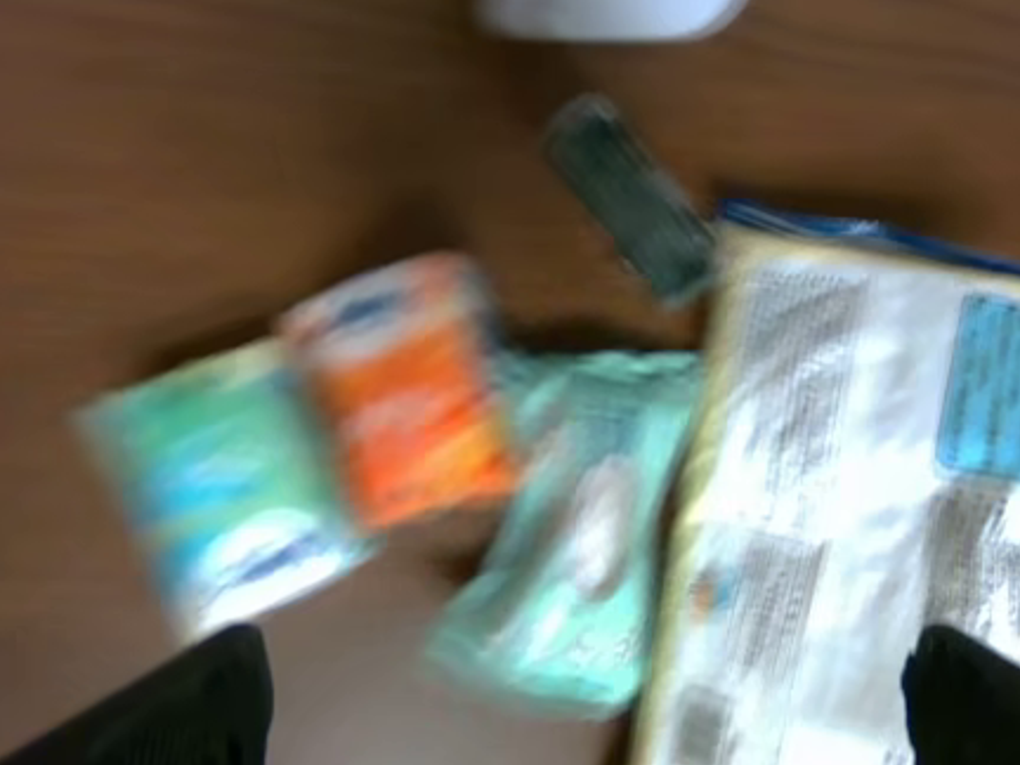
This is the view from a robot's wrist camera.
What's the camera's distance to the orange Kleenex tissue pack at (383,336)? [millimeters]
approximately 227 millimeters

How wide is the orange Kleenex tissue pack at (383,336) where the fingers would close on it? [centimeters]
approximately 5.1 centimeters

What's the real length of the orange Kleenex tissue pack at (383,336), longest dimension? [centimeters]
approximately 7.4 centimeters

